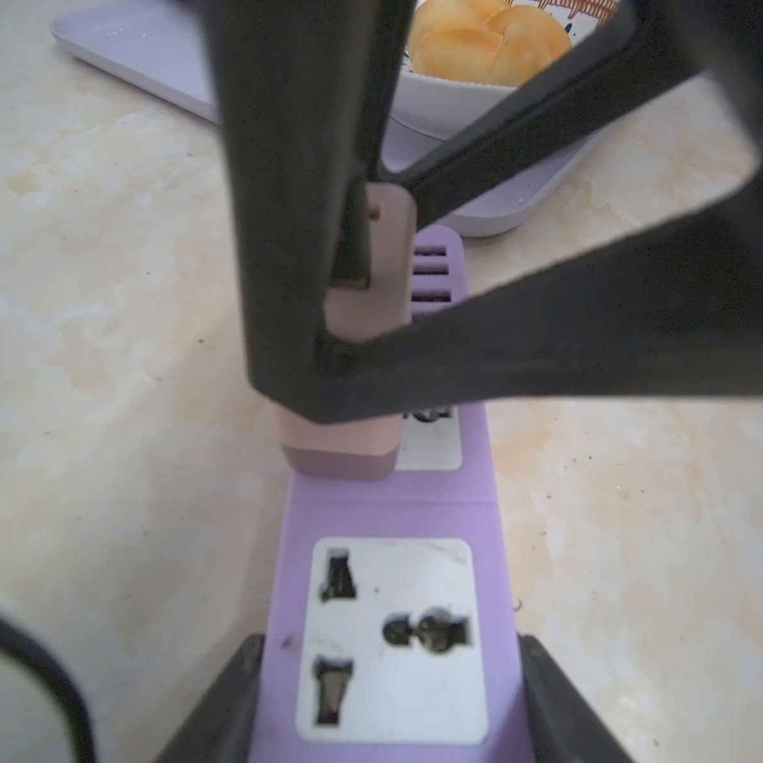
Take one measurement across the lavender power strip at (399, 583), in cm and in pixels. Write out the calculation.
Real size: about 4.5 cm
Opposite edges: (274, 583), (509, 583)
Size in the image = 509 - 274 = 235 px
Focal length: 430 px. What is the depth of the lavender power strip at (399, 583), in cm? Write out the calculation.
Distance from the camera = focal length * real size / size in the image = 430 * 4.5 / 235 = 8.2 cm
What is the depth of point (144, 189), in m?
0.20
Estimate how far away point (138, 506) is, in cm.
11.8
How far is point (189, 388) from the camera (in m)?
0.14
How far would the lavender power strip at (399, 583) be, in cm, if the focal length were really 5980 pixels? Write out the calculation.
Distance from the camera = focal length * real size / size in the image = 5980 * 4.5 / 235 = 114.5 cm
